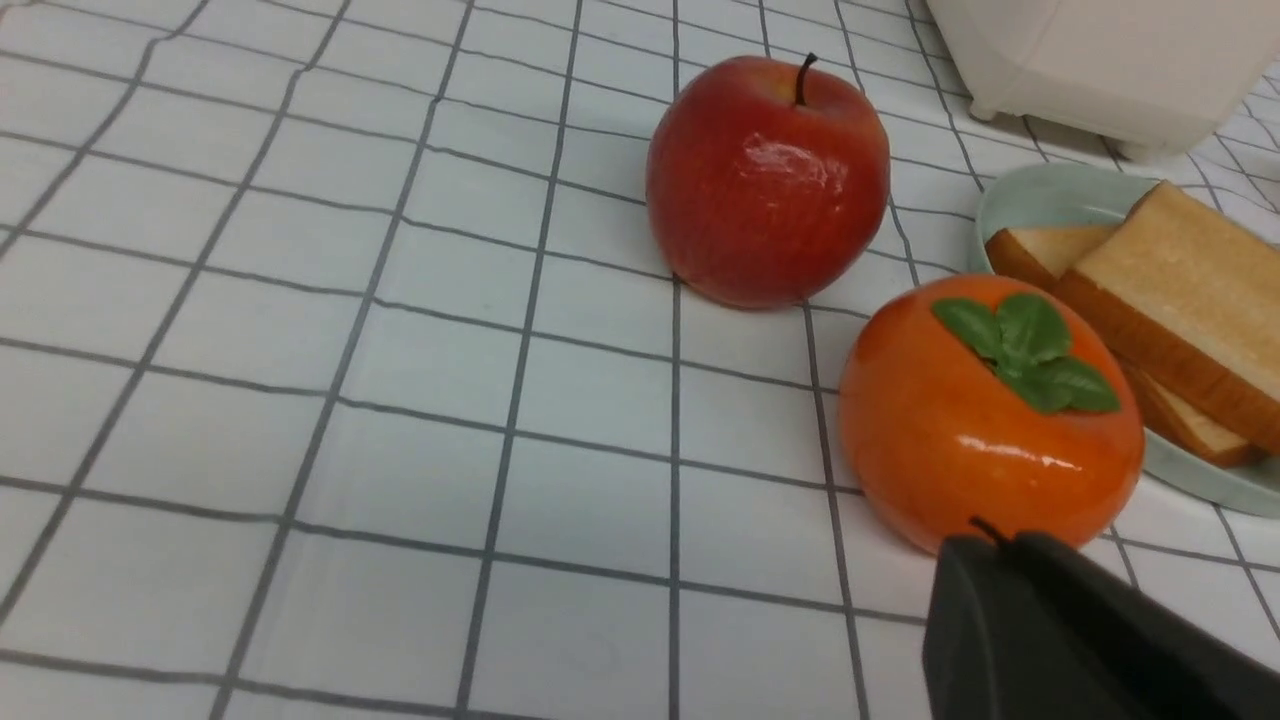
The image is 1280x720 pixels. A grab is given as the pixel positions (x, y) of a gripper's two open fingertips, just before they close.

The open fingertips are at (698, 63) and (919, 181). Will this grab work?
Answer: No

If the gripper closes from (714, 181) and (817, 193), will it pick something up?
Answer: No

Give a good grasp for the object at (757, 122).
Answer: [[635, 126], [897, 238]]

